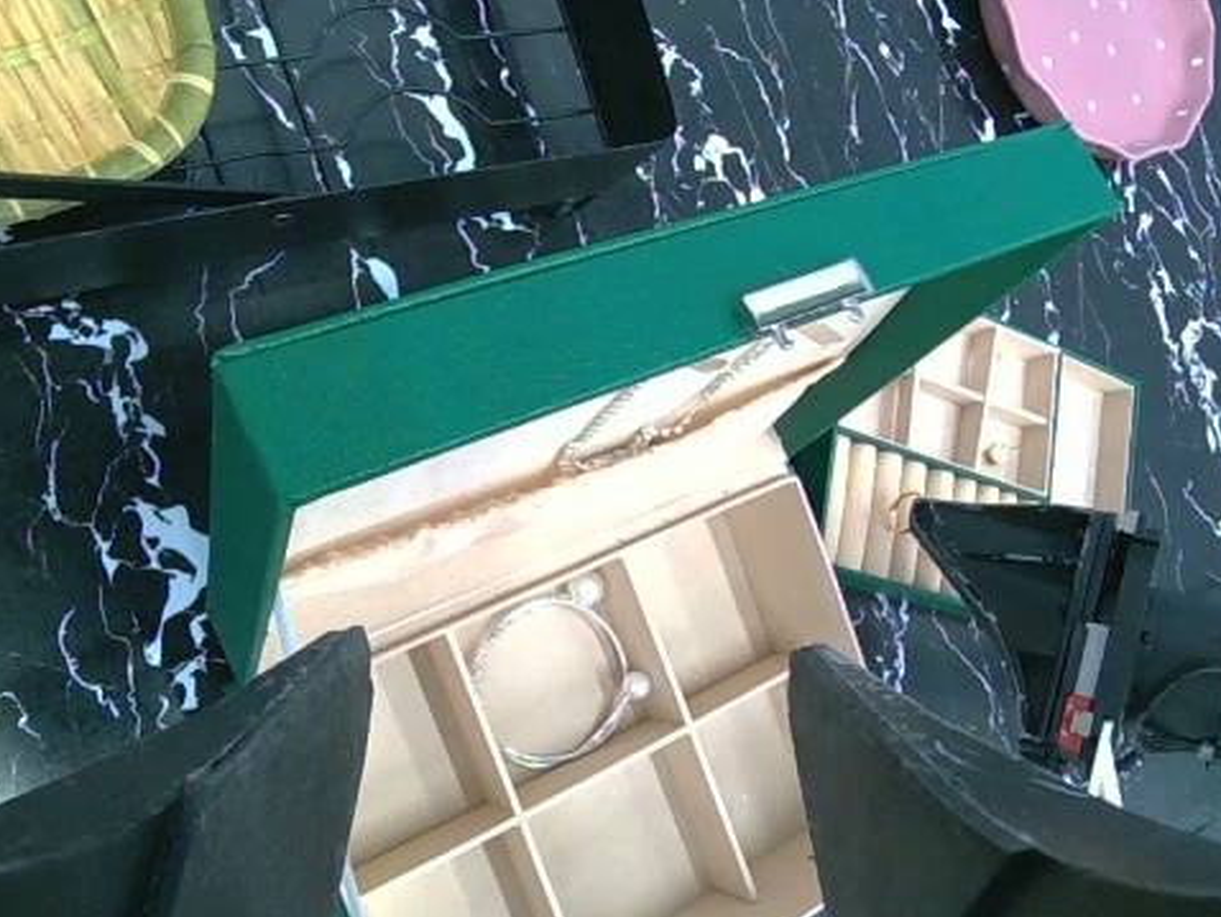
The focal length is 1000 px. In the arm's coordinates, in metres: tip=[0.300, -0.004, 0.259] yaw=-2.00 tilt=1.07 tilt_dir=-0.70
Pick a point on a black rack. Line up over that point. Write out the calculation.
Black rack: at (509, 93)
Where the gripper would land: (296, 669)
Error right in the image ≈ 0.075 m
Error up in the image ≈ 0.247 m
Image right, in the arm's axes = (cos(yaw), sin(yaw)) = (cos(-2.00), sin(-2.00)) = (-0.416, -0.909)
Image up, in the arm's axes = (-sin(yaw), cos(yaw)) = (0.909, -0.416)
Move = error right × image right + error up × image up = 0.075 × (-0.416, -0.909) + 0.247 × (0.909, -0.416) = (0.193, -0.171) m
New position = tip + move = (0.300, -0.004) + (0.193, -0.171) = (0.493, -0.175) m
Distance to move = √(0.193² + (-0.171)²) = 0.258 m
Lined up before the move (within 0.02 m)? 0.258 ≥ 0.02, so no
